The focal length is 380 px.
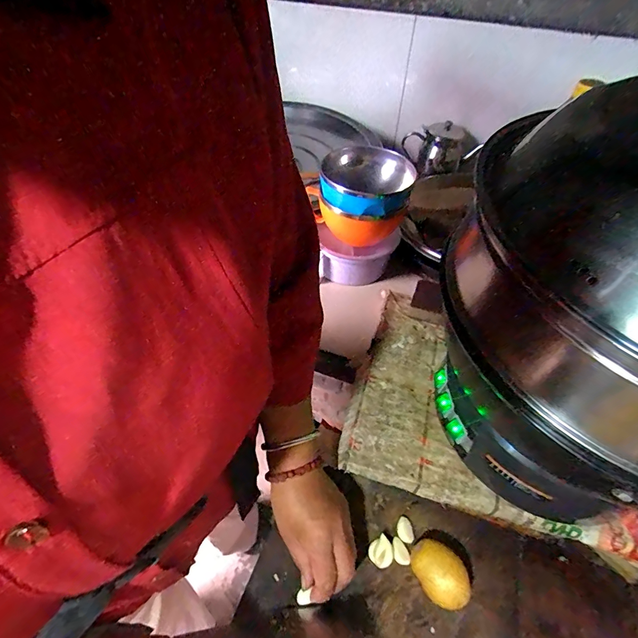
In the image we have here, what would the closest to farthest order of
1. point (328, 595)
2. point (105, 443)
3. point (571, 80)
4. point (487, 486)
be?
point (105, 443) → point (328, 595) → point (487, 486) → point (571, 80)

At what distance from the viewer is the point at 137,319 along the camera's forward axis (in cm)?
14.9

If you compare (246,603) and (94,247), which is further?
(246,603)

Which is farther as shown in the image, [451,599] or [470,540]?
[470,540]

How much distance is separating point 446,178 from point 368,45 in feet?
1.114

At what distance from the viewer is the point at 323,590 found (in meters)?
0.358

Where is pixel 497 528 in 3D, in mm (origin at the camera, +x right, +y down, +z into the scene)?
(209, 245, 439)

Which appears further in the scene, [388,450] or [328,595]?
[388,450]

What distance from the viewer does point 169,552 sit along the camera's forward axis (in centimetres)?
29.3

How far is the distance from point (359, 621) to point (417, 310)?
39.9cm

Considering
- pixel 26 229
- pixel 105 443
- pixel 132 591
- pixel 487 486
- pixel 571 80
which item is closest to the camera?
pixel 26 229

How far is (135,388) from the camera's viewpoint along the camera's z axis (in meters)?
0.153

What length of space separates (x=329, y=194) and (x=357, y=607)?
20.32 inches

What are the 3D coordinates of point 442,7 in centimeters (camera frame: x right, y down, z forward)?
(24.0, -60.5, 73.0)

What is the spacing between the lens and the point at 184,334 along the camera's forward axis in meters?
0.167

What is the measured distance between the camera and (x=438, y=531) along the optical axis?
43.8 cm

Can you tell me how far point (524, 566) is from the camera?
414 mm

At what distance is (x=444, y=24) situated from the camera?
2.411 feet

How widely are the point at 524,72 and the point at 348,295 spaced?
52.3cm

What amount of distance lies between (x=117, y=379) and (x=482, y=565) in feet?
1.471

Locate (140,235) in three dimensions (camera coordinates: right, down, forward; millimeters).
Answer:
(-69, -32, 144)

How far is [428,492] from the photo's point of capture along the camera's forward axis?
442 mm

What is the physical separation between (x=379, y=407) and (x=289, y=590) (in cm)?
22.7
